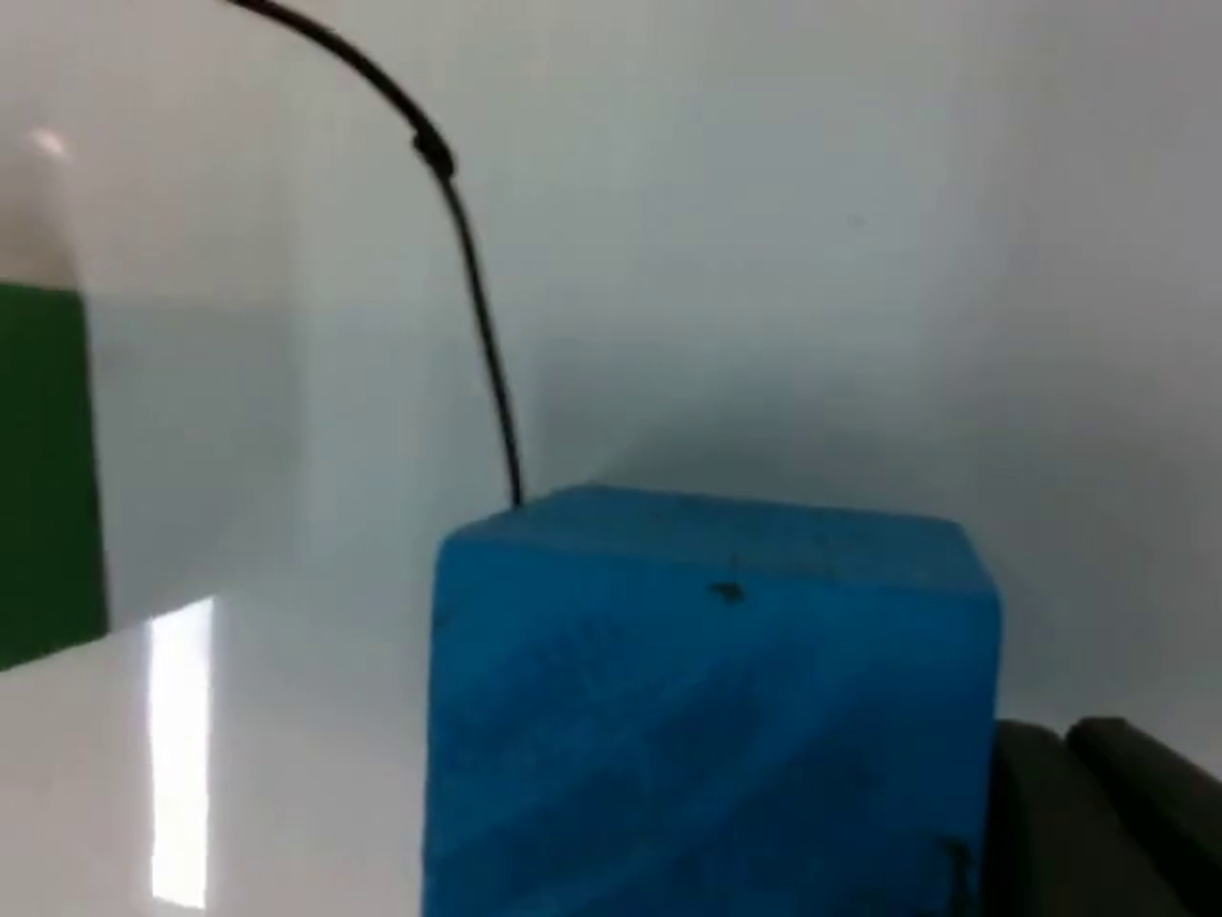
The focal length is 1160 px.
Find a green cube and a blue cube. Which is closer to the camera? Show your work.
Green cube: pixel (39, 478), depth ≈ 15.3 cm
Blue cube: pixel (707, 707), depth ≈ 9.6 cm
Comparison: 9.6 < 15.3
Closer: blue cube
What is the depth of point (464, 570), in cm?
10.0
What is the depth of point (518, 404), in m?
0.15
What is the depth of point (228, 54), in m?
0.16
